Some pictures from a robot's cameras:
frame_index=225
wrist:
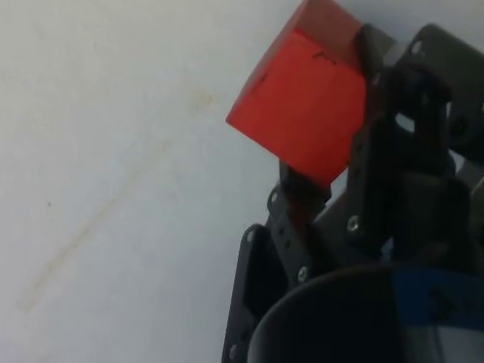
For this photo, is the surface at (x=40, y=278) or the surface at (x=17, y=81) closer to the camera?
surface at (x=17, y=81)
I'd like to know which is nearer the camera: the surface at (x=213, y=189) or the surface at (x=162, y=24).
surface at (x=162, y=24)
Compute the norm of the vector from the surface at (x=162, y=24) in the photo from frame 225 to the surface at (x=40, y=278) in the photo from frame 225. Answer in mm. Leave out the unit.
265
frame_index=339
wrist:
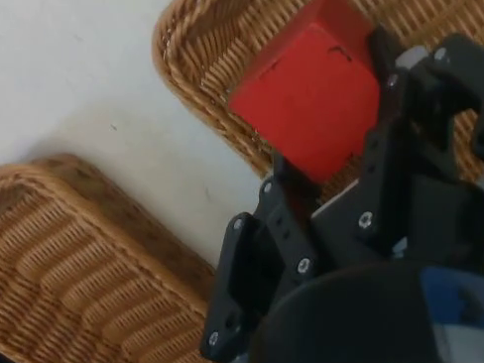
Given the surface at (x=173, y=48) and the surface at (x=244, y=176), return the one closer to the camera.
surface at (x=173, y=48)
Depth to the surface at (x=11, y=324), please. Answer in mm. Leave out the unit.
531
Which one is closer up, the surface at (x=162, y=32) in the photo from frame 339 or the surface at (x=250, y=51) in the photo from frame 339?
surface at (x=162, y=32) in the photo from frame 339
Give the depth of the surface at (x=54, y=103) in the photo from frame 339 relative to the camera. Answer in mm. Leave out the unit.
436
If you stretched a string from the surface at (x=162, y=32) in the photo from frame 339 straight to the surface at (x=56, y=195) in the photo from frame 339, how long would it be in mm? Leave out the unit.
149
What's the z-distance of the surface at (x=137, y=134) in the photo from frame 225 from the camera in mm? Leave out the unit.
403
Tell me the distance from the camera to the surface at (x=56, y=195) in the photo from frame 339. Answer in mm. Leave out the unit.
405
